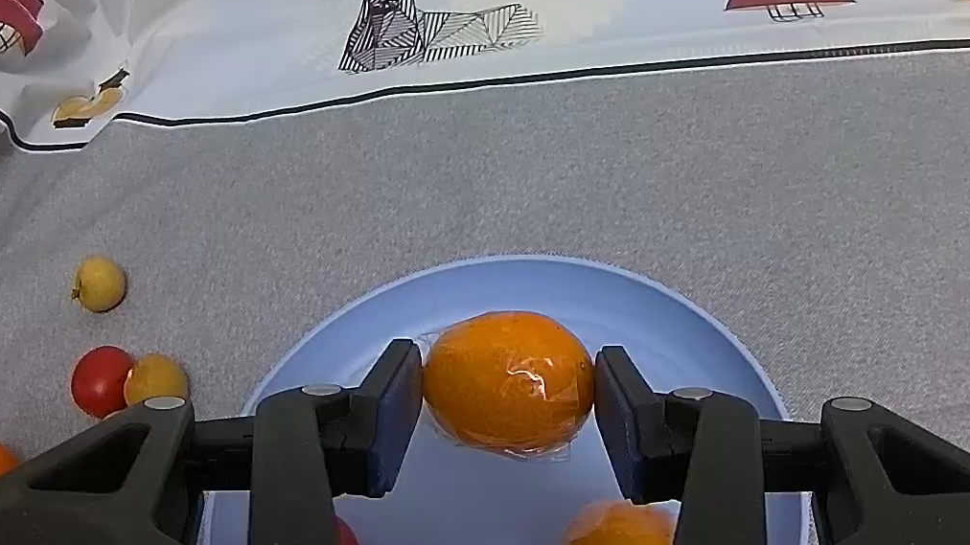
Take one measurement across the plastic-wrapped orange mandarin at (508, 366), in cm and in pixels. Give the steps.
True size ≈ 2.8 cm
Endpoints: (508, 311), (508, 454)
Size in the image = 454 - 311 = 143 px
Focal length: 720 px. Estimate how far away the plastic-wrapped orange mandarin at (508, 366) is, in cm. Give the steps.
Distance from the camera = focal length × true size / size in the image = 720 × 2.8 / 143 = 14.1 cm
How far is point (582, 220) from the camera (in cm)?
31.4
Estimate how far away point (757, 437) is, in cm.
8.4
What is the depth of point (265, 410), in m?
0.09
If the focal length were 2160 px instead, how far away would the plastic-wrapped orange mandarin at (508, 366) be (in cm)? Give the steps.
Distance from the camera = focal length × true size / size in the image = 2160 × 2.8 / 143 = 42.3 cm
